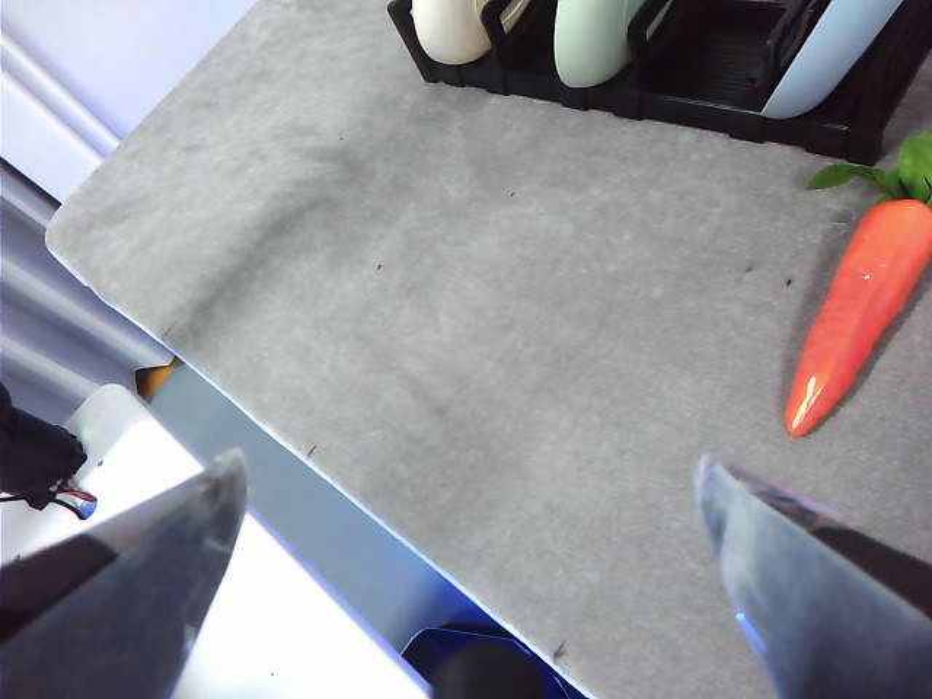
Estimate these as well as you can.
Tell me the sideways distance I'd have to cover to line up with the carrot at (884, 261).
Right: 21.0 centimetres
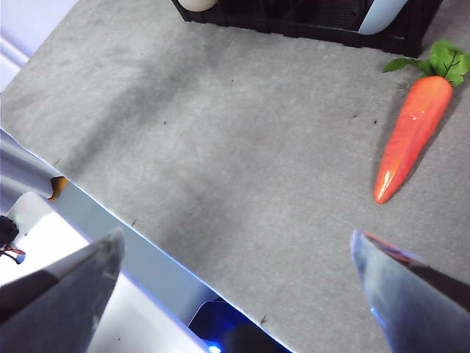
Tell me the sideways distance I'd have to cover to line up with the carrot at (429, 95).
Right: 18.7 centimetres
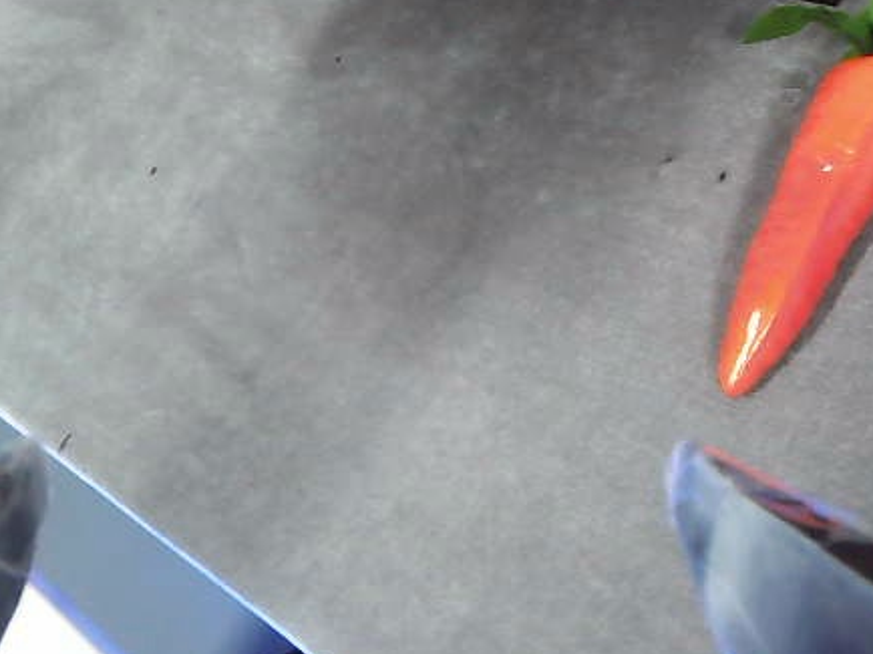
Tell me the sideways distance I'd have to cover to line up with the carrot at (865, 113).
Right: 18.4 centimetres
